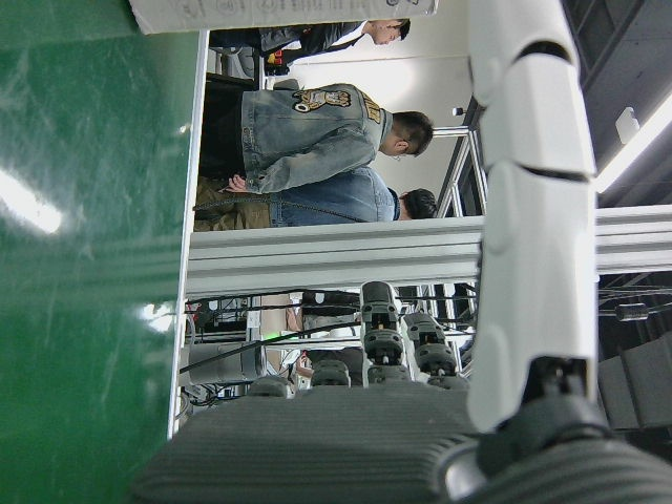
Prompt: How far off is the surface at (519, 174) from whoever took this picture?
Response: 73 millimetres.

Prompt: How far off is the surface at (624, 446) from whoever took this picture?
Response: 64 millimetres.

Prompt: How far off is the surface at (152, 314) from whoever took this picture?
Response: 254 millimetres.

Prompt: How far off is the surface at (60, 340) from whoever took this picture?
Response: 152 millimetres.

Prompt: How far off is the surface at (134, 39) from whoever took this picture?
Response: 242 millimetres.

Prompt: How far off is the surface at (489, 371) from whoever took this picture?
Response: 73 millimetres.

